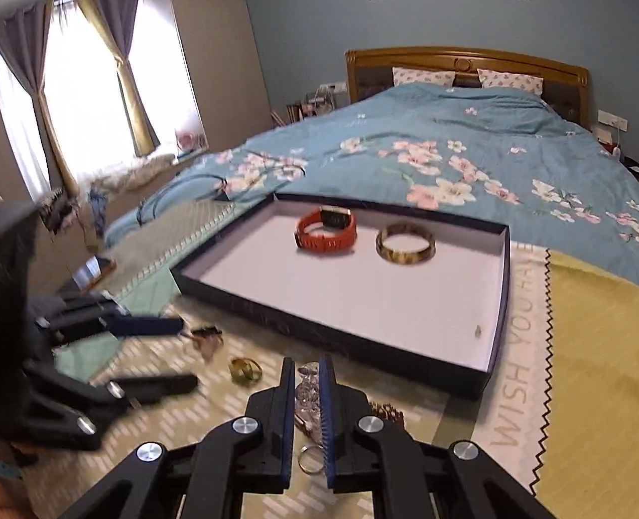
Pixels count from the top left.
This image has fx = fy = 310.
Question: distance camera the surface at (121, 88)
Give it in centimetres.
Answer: 184.7

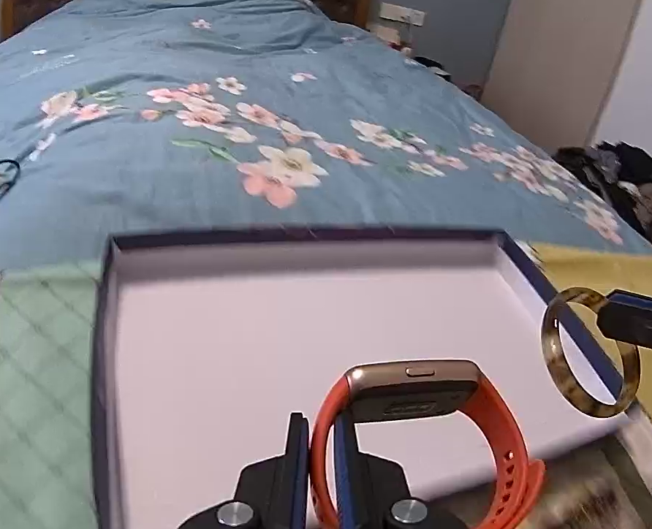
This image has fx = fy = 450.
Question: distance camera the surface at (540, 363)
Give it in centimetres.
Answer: 28.2

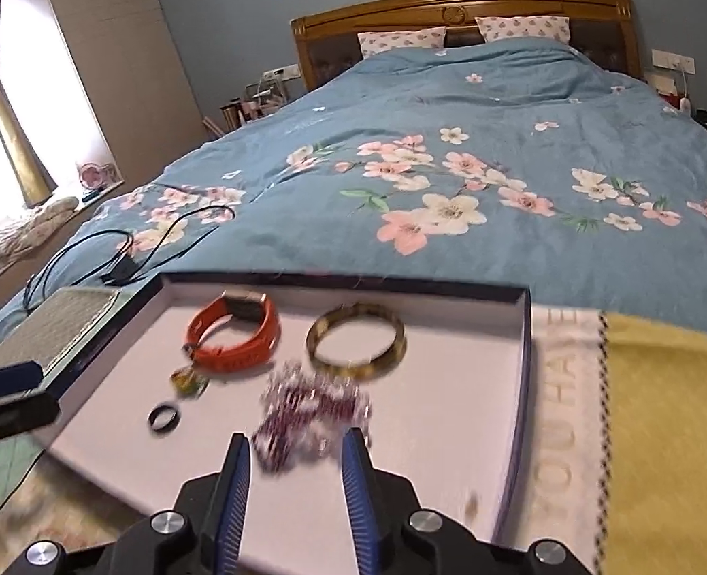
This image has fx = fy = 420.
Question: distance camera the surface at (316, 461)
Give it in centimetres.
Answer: 19.8

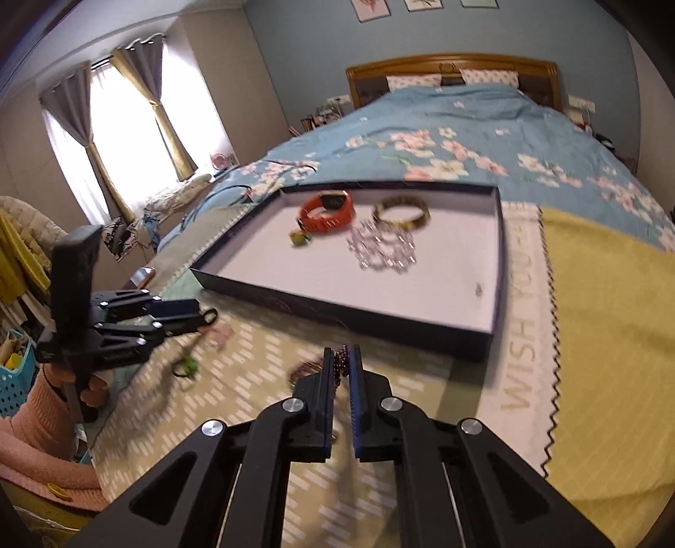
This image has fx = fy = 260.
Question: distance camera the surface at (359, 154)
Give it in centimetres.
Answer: 59.2

